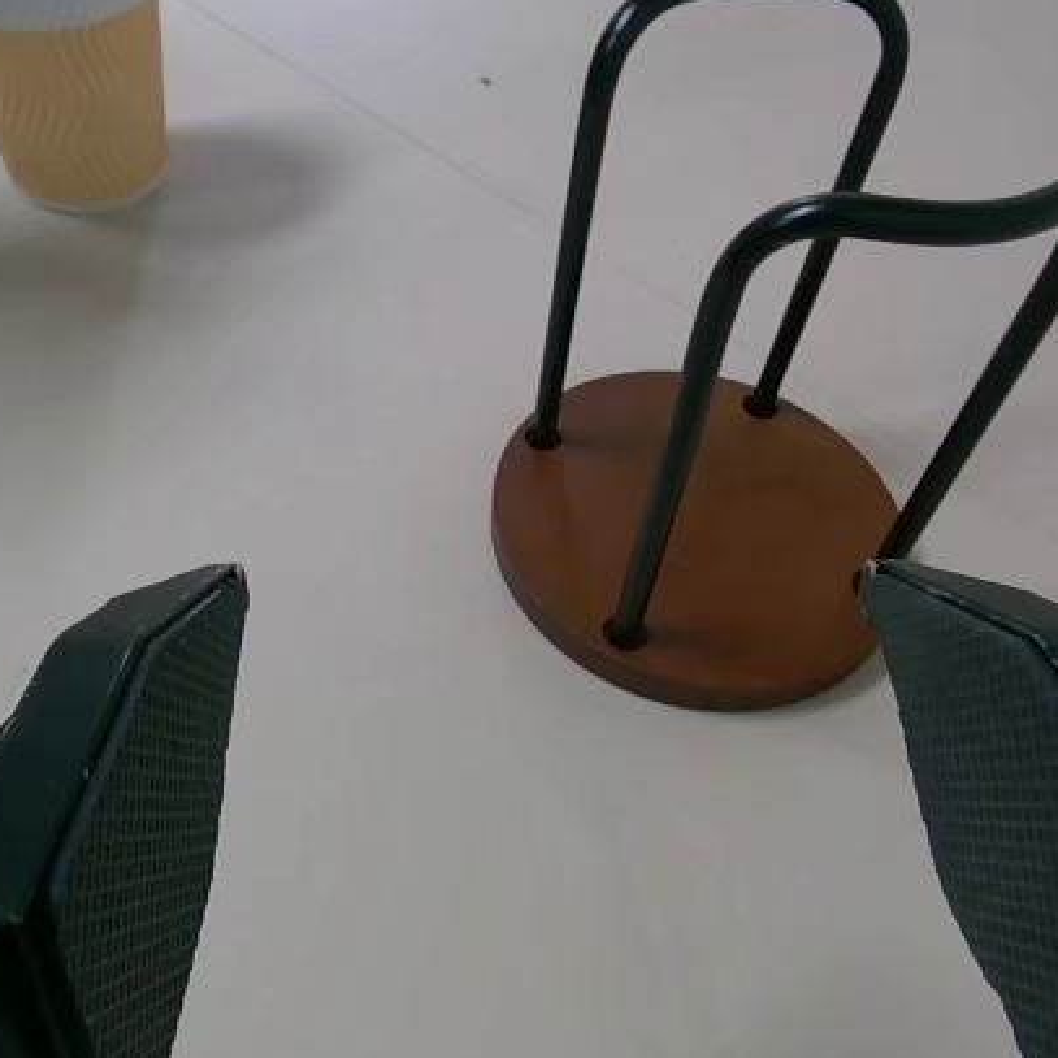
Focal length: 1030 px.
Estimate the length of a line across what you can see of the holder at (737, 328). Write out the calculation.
Real size: about 9.5 cm
Edges: (562, 230), (965, 456)
Size in pixels = sqrt((965 - 562)^2 + (456 - 230)^2) = 462 px
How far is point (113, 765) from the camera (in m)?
0.066
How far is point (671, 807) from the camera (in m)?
0.212
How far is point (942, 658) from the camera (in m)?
0.089
